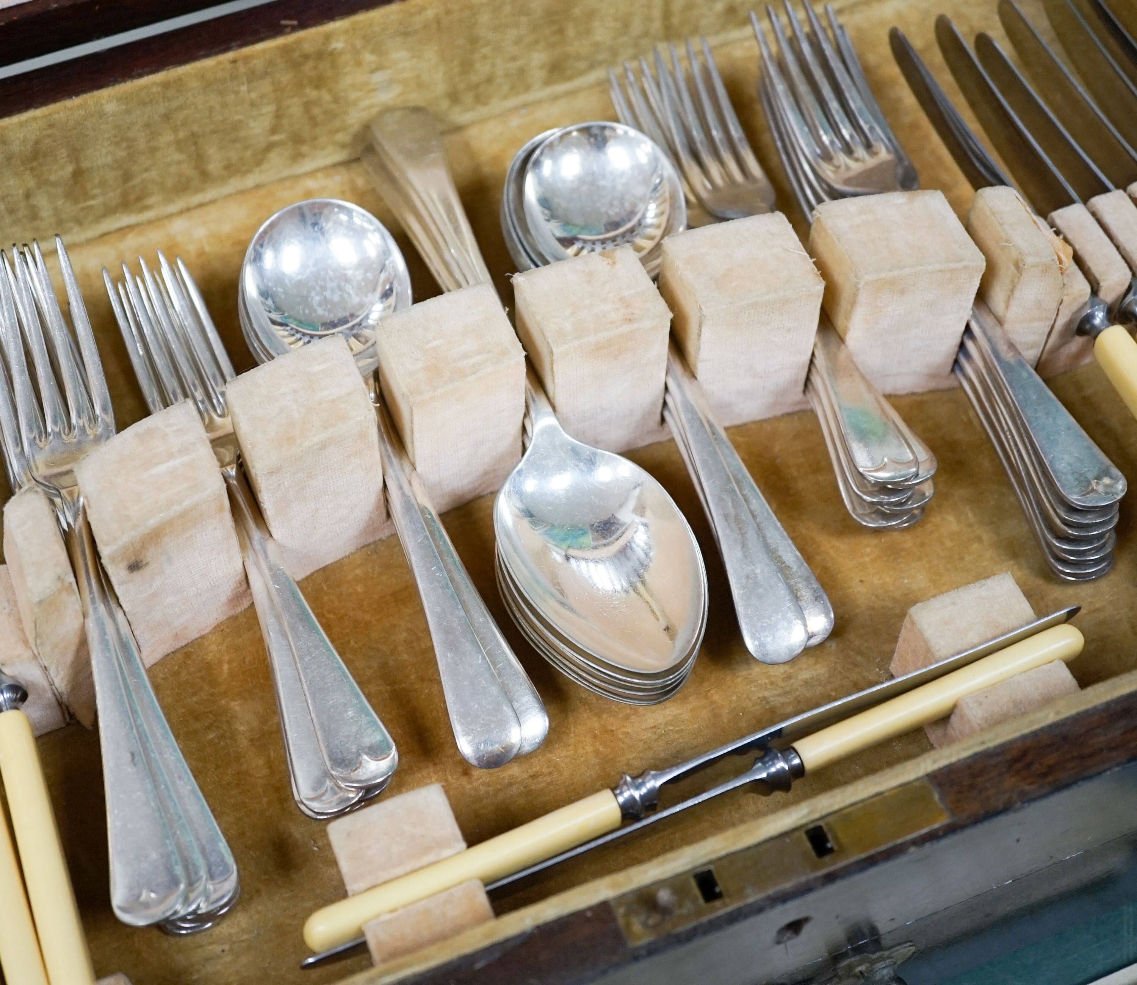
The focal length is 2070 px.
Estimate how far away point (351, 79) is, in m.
0.654
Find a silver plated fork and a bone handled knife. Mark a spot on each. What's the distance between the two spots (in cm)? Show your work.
Silver plated fork: at (284, 616), depth ~ 55.0 cm
Bone handled knife: at (758, 775), depth ~ 52.7 cm
Offset in the image plane ~ 13.0 cm
Depth offset = 55.0 - 52.7 = 2.3 cm
Distance = sqrt(offset in the image plane**2 + depth offset**2) = sqrt(13.0**2 + 2.3**2) = 13.2 cm
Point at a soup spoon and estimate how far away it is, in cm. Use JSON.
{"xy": [423, 535], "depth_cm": 56.2}
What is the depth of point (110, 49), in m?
0.621
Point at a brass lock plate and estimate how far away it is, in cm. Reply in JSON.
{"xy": [778, 861], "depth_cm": 49.0}
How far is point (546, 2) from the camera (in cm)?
66.2
